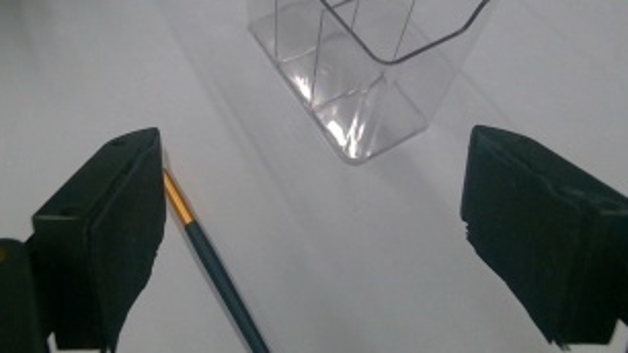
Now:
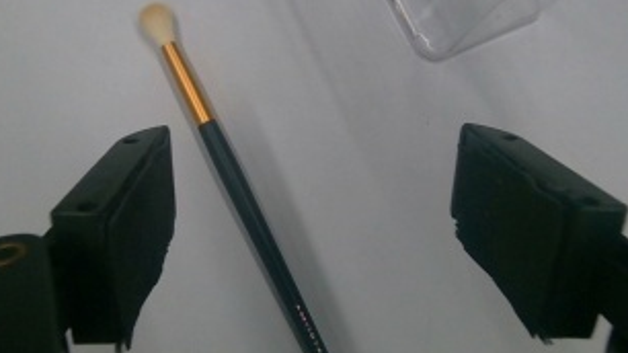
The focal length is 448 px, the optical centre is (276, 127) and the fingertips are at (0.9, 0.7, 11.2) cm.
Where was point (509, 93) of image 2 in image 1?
[416, 183]
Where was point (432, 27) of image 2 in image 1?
[350, 141]
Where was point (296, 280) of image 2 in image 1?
[264, 335]
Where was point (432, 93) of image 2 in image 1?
[357, 188]
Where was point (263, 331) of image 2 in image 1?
out of view
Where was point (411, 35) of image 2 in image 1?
[336, 148]
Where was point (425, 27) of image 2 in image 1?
[346, 142]
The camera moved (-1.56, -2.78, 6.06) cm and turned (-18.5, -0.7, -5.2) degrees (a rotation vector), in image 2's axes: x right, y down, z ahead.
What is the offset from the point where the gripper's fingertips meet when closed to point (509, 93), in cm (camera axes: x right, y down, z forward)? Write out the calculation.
Same point in image 1: (416, 183)
Lens distortion: small
Corrected for the turn = (416, 183) rotated by (18.5, 0.7, 5.2) degrees = (424, 50)
Parallax in x = 424 - 509 = -85 px
Pixels from centre = 424 - 276 = 148 px
Depth = (focal length × move right - pixels from centre × move ahead) / parallax = (448 × (-1.56) - 148 × 6.06) / (-85) = (-698.88 - 896.88) / (-85) = -1595.76 / (-85) = 18.8 cm
Right of the camera = (x - centre x) × depth / focal length = (509 - 276) × 18.8 / 448 = 9.8 cm
Down from the camera = (y - centre y) × depth / focal length = (93 - 127) × 18.8 / 448 = -1.4 cm
From the fingertips = (right, down, depth) - fingertips = (9.8, -1.4, 18.8) - (0.9, 0.7, 11.2) = (8.9, -2.1, 7.6) cm
Between the fingers? no
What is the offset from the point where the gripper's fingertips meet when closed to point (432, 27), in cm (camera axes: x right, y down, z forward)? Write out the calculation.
Same point in image 1: (350, 141)
Lens distortion: small
Corrected for the turn = (350, 141) rotated by (18.5, 0.7, 5.2) degrees = (364, 0)
Parallax in x = 364 - 432 = -68 px
Pixels from centre = 364 - 276 = 88 px
Depth = (focal length × move right - pixels from centre × move ahead) / parallax = (448 × (-1.56) - 88 × 6.06) / (-68) = (-698.88 - 533.28) / (-68) = -1232.16 / (-68) = 18.1 cm
Right of the camera = (x - centre x) × depth / focal length = (432 - 276) × 18.1 / 448 = 6.3 cm
Down from the camera = (y - centre y) × depth / focal length = (27 - 127) × 18.1 / 448 = -4.0 cm
From the fingertips = (right, down, depth) - fingertips = (6.3, -4.0, 18.1) - (0.9, 0.7, 11.2) = (5.4, -4.7, 6.9) cm
Between the fingers? no
